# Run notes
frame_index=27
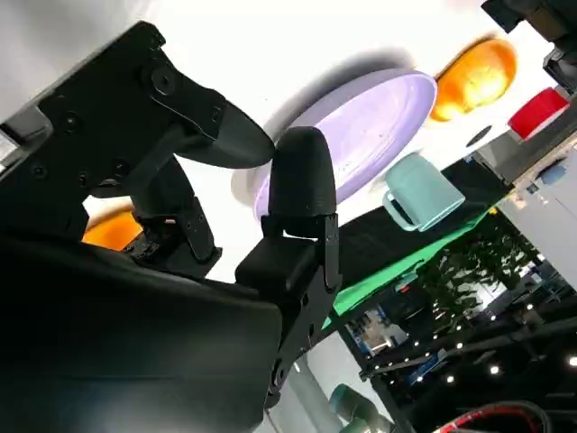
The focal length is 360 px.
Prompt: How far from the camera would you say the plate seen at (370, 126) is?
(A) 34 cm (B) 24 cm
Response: (A)

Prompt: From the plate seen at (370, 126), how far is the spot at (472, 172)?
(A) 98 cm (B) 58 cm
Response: (A)

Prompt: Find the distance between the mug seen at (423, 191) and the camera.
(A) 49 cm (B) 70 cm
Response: (A)

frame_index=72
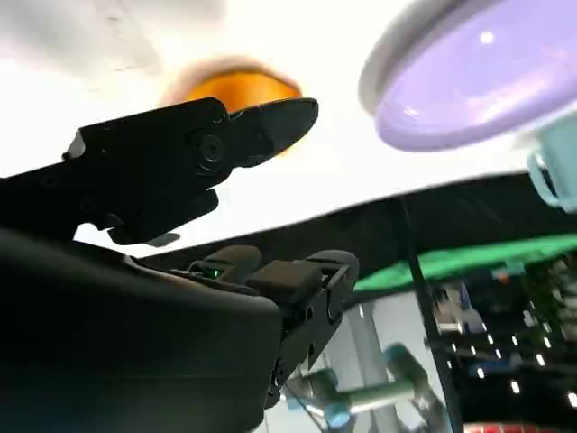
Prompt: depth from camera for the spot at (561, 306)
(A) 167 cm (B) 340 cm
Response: (B)

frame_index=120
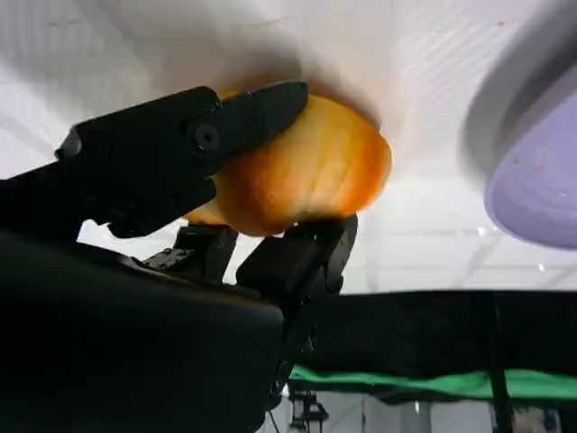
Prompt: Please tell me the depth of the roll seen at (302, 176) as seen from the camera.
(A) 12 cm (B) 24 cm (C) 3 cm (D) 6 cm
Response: (A)

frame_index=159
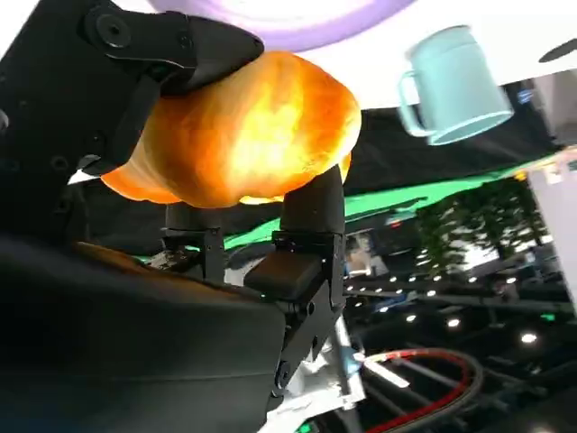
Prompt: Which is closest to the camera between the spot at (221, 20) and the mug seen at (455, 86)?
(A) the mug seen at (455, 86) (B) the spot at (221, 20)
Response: (B)

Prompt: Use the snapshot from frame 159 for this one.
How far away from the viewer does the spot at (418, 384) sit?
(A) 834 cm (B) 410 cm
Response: (B)

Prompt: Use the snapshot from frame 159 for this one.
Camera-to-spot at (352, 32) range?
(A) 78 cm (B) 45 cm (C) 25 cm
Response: (C)

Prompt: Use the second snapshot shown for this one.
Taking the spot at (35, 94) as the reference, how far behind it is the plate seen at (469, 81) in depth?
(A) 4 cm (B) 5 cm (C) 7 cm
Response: (C)

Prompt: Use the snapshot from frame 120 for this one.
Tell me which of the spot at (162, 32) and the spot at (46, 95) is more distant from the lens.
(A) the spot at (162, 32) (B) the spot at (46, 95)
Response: (B)

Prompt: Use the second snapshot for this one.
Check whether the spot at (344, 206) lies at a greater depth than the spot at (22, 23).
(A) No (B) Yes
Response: (B)

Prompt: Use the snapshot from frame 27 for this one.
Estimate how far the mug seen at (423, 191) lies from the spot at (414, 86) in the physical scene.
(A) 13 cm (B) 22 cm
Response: (B)

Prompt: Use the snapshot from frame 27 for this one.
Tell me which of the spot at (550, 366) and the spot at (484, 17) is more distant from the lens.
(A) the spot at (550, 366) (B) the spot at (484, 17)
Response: (A)

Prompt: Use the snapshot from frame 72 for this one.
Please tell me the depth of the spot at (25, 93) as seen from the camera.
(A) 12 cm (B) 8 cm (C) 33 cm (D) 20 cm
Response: (D)

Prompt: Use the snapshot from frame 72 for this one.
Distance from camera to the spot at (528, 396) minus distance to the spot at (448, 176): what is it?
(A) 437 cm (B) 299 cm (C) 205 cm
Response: (B)

